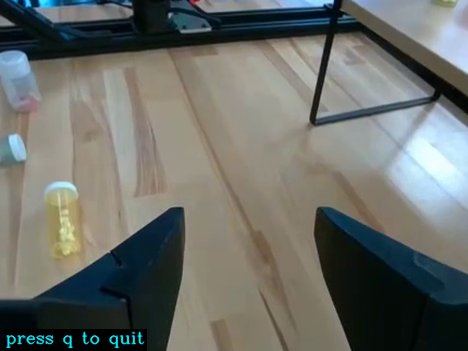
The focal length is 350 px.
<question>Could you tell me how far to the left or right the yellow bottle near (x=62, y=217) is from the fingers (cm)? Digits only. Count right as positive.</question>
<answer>-14.8</answer>
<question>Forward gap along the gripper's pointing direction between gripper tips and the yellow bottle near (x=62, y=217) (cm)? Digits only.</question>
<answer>16.5</answer>
